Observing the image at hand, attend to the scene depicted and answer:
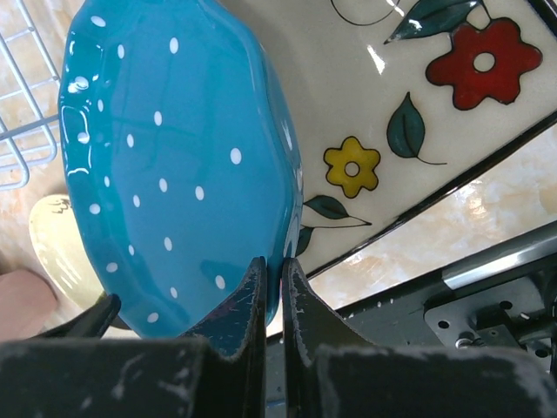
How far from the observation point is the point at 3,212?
403mm

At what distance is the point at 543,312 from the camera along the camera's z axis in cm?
21.2

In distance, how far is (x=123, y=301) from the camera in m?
0.241

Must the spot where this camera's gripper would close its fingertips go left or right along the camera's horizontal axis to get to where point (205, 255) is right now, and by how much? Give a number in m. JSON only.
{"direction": "left", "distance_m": 0.040}

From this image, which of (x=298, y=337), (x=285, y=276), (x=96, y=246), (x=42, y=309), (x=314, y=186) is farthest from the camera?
(x=42, y=309)

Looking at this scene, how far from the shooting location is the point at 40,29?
26.9 centimetres

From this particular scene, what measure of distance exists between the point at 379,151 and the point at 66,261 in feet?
1.116

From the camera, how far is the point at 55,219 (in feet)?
1.174

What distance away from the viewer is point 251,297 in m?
0.099

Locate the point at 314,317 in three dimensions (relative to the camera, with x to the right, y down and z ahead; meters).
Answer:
(0.008, 0.025, 0.086)

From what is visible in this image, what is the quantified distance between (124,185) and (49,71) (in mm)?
117

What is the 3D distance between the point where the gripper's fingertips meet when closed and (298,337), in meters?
0.076

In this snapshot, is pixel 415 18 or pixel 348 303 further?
pixel 348 303

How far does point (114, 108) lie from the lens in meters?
0.237

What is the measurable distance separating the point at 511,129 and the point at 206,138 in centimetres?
14.6

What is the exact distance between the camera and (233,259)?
198 millimetres

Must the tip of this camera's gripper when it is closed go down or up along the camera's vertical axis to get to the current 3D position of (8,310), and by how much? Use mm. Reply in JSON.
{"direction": "down", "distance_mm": 83}

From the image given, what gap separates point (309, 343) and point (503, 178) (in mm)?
174

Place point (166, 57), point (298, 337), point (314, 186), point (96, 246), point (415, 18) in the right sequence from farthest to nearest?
point (96, 246) → point (314, 186) → point (166, 57) → point (415, 18) → point (298, 337)

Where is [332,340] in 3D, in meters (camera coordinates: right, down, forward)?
(0.010, 0.026, 0.073)

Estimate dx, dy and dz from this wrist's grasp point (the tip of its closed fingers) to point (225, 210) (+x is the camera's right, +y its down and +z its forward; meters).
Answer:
(-0.027, -0.021, 0.048)

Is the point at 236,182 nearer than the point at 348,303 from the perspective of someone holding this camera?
Yes

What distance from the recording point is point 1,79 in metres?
0.308

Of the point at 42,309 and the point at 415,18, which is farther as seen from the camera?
the point at 42,309

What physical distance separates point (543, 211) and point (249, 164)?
157mm

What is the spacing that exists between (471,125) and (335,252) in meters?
0.105

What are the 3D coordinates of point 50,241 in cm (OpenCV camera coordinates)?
(-22.6, 3.2, 37.5)
